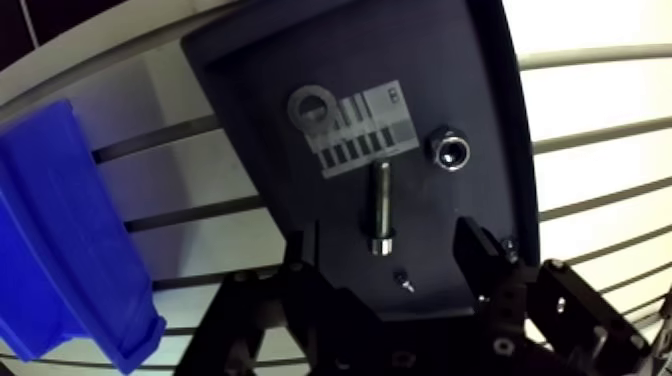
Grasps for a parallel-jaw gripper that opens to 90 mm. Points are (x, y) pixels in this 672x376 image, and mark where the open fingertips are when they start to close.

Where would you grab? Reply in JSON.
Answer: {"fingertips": [[412, 170], [480, 120]]}

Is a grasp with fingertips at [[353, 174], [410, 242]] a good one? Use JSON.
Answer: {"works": false, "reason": "slips"}

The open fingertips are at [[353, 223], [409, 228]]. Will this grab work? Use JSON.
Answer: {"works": true}

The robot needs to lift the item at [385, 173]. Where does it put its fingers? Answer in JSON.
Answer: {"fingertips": [[350, 203], [410, 204]]}

